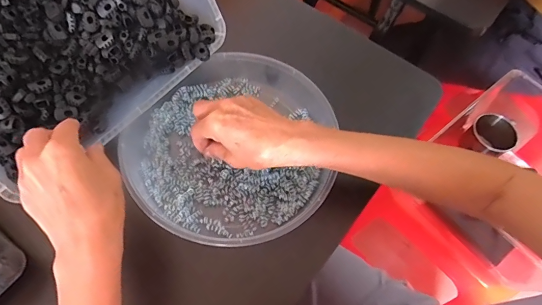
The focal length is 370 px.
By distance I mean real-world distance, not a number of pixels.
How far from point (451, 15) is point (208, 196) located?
452mm

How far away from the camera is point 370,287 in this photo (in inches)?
21.04

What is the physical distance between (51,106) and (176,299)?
0.273 metres

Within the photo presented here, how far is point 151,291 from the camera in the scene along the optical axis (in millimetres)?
464

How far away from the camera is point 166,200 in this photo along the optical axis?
0.402 m

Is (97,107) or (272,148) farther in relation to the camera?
(97,107)

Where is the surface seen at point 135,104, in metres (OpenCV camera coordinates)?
(-0.150, -0.053, 0.415)

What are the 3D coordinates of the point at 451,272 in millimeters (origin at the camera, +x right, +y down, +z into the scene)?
(343, 228, 713)

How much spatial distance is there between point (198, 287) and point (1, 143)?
0.925 feet

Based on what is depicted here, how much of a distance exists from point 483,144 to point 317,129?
51.9 centimetres

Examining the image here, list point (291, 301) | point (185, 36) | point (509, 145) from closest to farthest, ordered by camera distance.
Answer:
point (185, 36)
point (291, 301)
point (509, 145)

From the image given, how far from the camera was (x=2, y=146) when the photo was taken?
36.3 centimetres

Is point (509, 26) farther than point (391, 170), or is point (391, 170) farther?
point (509, 26)

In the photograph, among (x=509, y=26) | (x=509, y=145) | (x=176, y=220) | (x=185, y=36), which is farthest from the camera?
(x=509, y=26)

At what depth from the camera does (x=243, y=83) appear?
0.480 metres

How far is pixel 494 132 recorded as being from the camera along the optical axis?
0.757 meters

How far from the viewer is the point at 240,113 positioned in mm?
365

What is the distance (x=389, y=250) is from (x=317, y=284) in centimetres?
67.3

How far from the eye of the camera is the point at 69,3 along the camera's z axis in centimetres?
41.0

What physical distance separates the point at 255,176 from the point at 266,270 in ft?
0.554

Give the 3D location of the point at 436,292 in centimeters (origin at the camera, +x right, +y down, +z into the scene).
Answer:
(48.5, 40.9, 109.6)

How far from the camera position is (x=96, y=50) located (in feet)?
1.377
